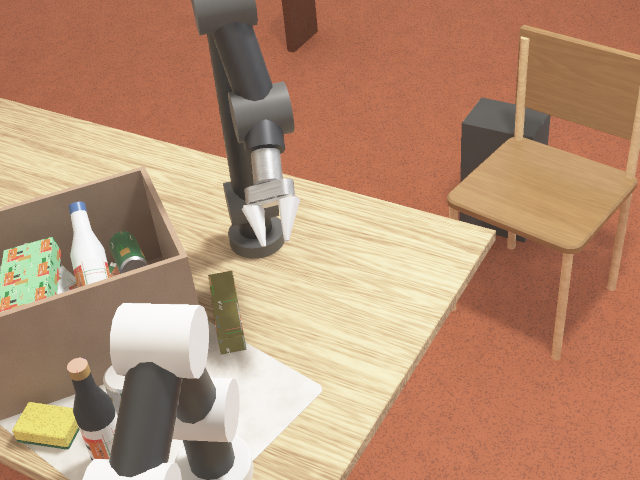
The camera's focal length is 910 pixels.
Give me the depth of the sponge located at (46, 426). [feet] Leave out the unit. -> 5.0
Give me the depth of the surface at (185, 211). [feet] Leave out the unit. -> 6.5
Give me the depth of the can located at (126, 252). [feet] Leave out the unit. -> 5.5
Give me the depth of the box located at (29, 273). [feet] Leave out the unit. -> 5.2
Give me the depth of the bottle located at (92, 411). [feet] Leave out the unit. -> 4.5
